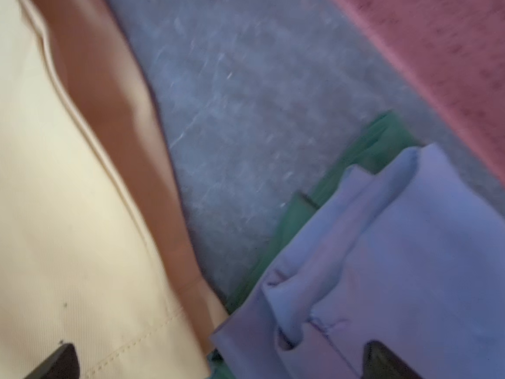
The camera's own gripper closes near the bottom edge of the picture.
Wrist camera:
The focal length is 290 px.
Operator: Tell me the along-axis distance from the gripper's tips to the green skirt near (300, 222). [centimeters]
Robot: 11.8 cm
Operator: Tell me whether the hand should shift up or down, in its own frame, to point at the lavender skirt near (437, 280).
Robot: down
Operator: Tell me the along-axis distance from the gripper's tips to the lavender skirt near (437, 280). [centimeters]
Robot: 8.7 cm
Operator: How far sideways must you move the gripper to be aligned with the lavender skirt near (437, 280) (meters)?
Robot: right: 0.143 m
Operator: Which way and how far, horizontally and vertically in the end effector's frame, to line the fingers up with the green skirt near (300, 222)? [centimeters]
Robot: right: 5.9 cm, down: 2.1 cm
